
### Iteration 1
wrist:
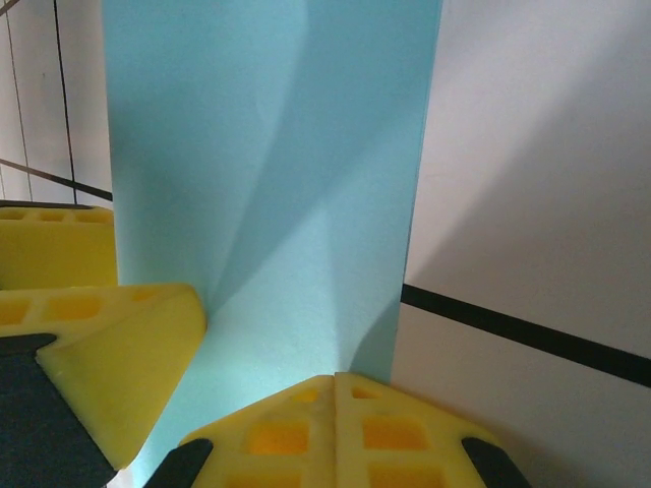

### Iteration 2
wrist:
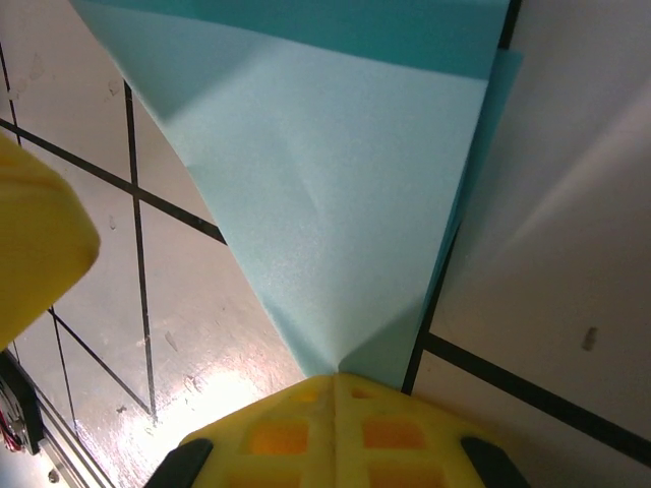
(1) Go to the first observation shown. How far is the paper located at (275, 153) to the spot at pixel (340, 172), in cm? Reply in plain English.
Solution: About 1.9 centimetres apart.
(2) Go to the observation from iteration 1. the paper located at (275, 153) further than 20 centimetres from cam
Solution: no
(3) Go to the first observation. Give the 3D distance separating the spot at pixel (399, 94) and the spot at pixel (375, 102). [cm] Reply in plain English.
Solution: That's roughly 0.5 centimetres.
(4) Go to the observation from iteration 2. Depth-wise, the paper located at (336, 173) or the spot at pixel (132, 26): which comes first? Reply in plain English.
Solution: The paper located at (336, 173) is nearer.
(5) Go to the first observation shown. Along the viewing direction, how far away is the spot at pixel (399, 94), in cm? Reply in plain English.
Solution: I'd estimate 7.2 centimetres.
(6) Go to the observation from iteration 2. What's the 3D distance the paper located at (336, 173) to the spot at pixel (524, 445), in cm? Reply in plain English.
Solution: 5.8 centimetres
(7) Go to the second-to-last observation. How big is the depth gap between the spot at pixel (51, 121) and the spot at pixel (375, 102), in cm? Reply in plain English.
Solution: About 14.7 centimetres.
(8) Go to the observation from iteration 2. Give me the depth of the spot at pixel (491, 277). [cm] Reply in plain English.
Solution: It's about 6.5 centimetres away.
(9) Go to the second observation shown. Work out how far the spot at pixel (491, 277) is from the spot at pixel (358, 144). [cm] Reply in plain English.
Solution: roughly 3.1 centimetres
